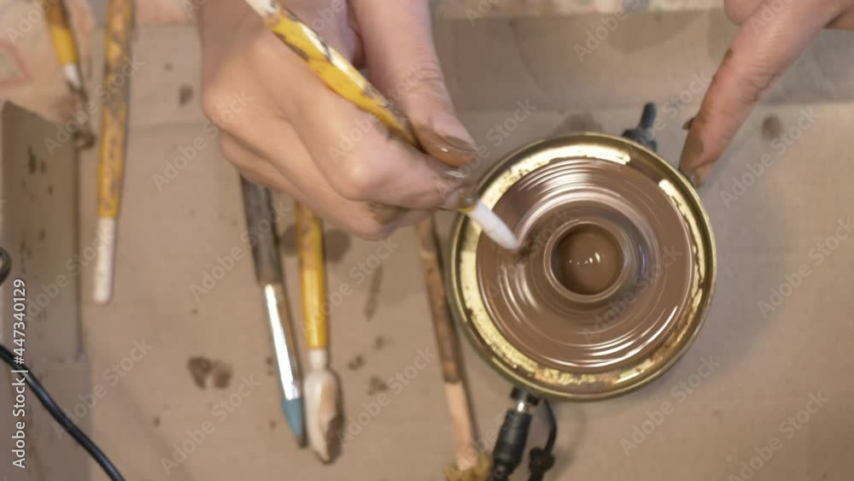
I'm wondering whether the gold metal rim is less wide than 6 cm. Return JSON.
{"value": false}
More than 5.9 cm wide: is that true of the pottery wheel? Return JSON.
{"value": true}
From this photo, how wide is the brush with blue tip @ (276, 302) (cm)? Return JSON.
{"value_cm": 0.8}
